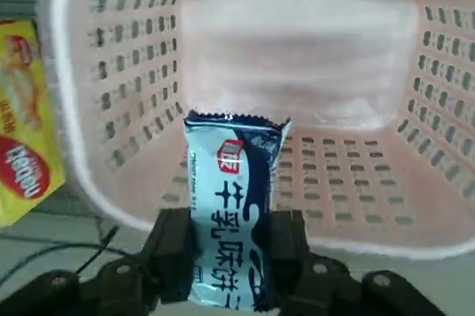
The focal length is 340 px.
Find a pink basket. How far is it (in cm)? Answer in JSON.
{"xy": [383, 125], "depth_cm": 36.0}
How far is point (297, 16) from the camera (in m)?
0.333
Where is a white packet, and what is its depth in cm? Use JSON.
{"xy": [228, 207], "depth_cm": 11.8}
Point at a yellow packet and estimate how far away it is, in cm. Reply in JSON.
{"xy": [11, 125], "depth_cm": 34.2}
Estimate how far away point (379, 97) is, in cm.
35.4
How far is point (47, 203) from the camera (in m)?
0.443
